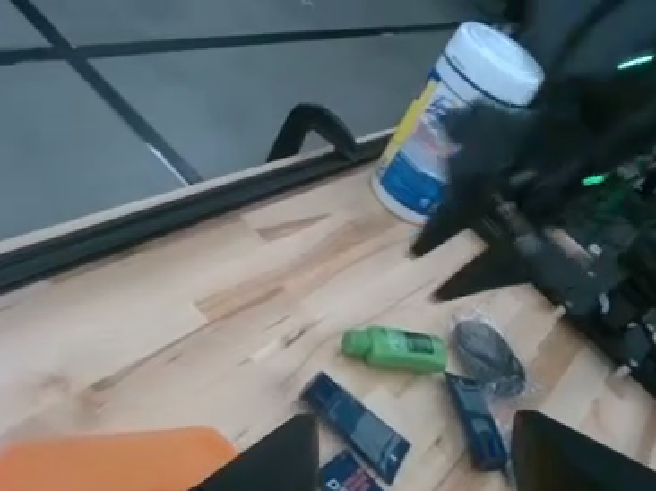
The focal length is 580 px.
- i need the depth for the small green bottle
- About 53.2 centimetres.
